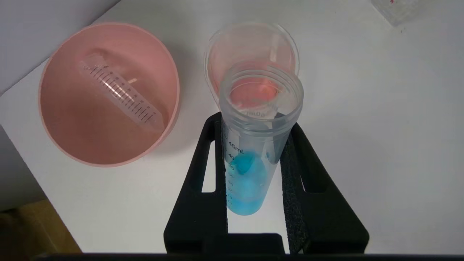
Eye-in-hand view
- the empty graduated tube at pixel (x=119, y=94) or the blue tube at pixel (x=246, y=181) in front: the blue tube
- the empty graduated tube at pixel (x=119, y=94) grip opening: 27mm
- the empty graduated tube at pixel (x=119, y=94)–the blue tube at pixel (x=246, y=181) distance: 198mm
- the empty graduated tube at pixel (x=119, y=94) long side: 109mm
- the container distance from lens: 208mm
